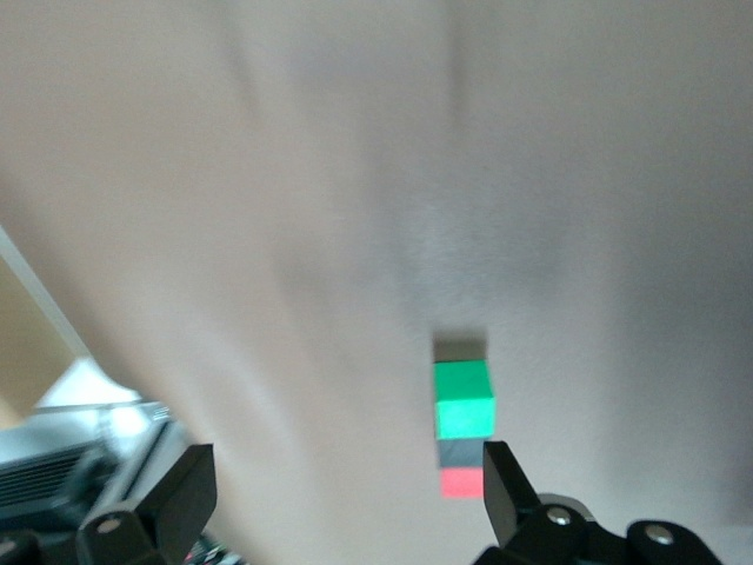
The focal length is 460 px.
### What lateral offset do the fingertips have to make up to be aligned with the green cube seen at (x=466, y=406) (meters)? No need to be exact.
right by 0.07

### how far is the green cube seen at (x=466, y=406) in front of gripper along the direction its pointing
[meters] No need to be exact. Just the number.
0.11

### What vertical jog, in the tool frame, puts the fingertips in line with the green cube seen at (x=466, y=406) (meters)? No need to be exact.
down by 0.03

